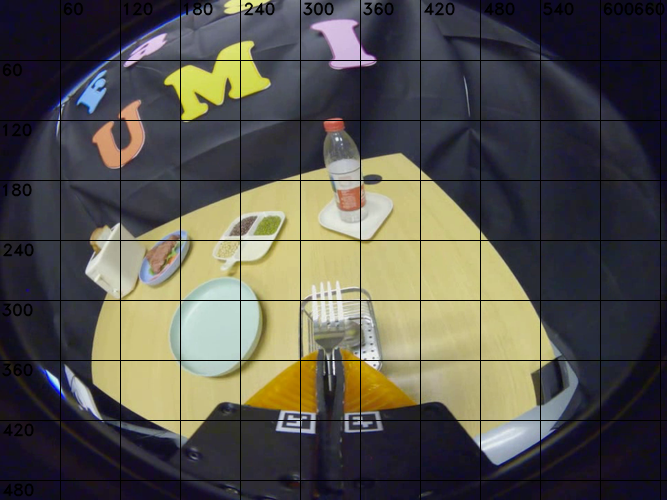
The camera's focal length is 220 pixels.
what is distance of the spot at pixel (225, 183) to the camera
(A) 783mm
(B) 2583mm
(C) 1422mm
A
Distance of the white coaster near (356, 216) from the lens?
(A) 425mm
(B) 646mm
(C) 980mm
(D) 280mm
A
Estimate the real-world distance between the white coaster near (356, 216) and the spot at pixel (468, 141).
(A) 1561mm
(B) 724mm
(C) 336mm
B
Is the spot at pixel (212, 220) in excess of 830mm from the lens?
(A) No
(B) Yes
A
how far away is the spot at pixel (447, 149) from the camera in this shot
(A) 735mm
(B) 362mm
A
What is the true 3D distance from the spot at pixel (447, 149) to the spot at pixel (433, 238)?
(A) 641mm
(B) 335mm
A
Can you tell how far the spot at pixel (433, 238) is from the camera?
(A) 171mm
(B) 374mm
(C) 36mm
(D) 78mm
B
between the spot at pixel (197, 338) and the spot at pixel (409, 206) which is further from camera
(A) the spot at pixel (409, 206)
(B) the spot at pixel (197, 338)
A
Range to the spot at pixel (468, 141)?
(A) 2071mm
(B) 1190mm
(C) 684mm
C
